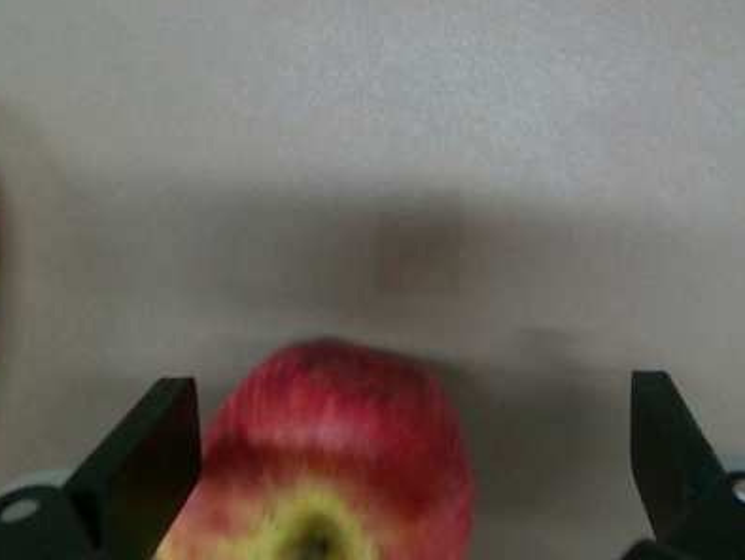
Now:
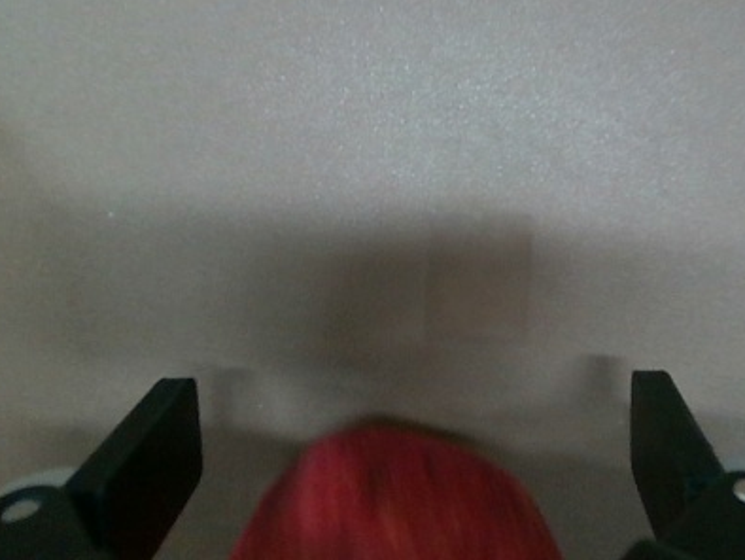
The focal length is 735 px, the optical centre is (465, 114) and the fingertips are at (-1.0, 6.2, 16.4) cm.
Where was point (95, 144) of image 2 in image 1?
[106, 138]
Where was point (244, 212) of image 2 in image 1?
[229, 192]
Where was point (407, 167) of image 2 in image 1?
[360, 154]
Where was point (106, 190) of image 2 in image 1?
[117, 176]
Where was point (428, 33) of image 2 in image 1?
[376, 44]
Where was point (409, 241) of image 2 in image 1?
[362, 216]
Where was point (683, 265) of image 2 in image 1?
[585, 233]
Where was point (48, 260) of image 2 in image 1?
[71, 232]
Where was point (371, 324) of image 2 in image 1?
[334, 287]
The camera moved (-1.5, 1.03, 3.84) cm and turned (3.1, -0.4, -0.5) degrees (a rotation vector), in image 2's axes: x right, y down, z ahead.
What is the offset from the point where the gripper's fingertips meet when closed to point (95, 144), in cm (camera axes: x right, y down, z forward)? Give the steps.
Same point in image 1: (106, 138)
Lens distortion: small
Corrected for the turn = (106, 138) rotated by (-3.1, 0.4, 0.5) degrees = (111, 175)
Parallax in y = 175 − 144 = 31 px
Pixels from centre = 175 − 114 = 61 px
Depth = (focal length × move down − pixels from centre × move ahead) ÷ parallax = (735 × 1.03 − 61 × 3.84) ÷ 31 = (757.05 − 234.24) ÷ 31 = 522.81 ÷ 31 = 16.9 cm
Right of the camera = (x − centre x) × depth ÷ focal length = (95 − 465) × 16.9 ÷ 735 = -8.5 cm
Down from the camera = (y − centre y) × depth ÷ focal length = (144 − 114) × 16.9 ÷ 735 = 0.7 cm
From the fingertips = (right, down, depth) − fingertips = (-8.5, 0.7, 16.9) − (-1.0, 6.2, 16.4) = (-7.5, -5.5, 0.5) cm
Between the fingers? no
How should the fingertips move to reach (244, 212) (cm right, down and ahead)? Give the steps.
Same point in image 1: (229, 192)
Lens distortion: small
Corrected for the turn = (229, 192) rotated by (-3.1, 0.4, 0.5) degrees = (232, 230)
Parallax in y = 230 − 212 = 18 px
Pixels from centre = 230 − 114 = 116 px
Depth = (focal length × move down − pixels from centre × move ahead) ÷ parallax = (735 × 1.03 − 116 × 3.84) ÷ 18 = (757.05 − 445.44) ÷ 18 = 311.61 ÷ 18 = 17.3 cm
Right of the camera = (x − centre x) × depth ÷ focal length = (244 − 465) × 17.3 ÷ 735 = -5.2 cm
Down from the camera = (y − centre y) × depth ÷ focal length = (212 − 114) × 17.3 ÷ 735 = 2.3 cm
From the fingertips = (right, down, depth) − fingertips = (-5.2, 2.3, 17.3) − (-1.0, 6.2, 16.4) = (-4.2, -3.9, 0.9) cm
Between the fingers? no
